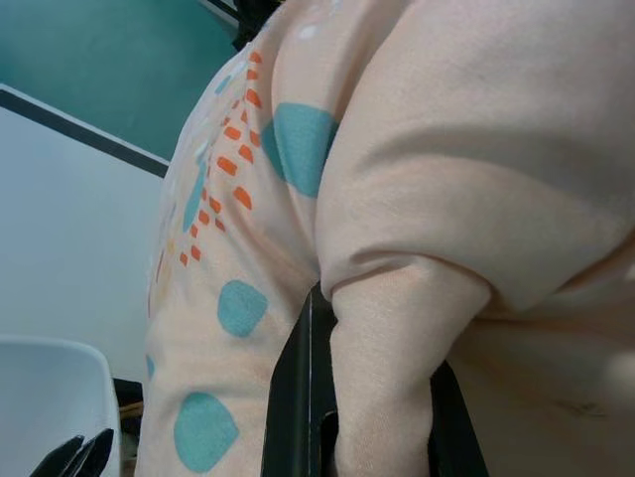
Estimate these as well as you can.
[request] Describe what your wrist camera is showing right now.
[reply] Black gripper fingers are holding a bunched-up piece of pale peach fabric with teal and orange shapes on it, with a white rounded-edged object at the lower left and a white and green background.
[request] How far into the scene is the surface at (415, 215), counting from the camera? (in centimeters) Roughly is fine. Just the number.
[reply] 6
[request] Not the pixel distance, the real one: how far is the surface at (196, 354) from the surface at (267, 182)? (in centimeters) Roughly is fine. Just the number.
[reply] 5
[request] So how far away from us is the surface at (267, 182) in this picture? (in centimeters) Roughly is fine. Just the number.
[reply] 11
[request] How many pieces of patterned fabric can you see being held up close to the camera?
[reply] Just one
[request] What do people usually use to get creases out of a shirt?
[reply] An iron
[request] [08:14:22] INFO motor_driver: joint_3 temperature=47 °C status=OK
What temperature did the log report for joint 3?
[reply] 47 °C
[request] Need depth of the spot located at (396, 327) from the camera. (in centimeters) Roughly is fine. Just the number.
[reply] 6
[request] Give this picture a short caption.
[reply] A close-up of soft, folded peach cloth in a dark gripper.
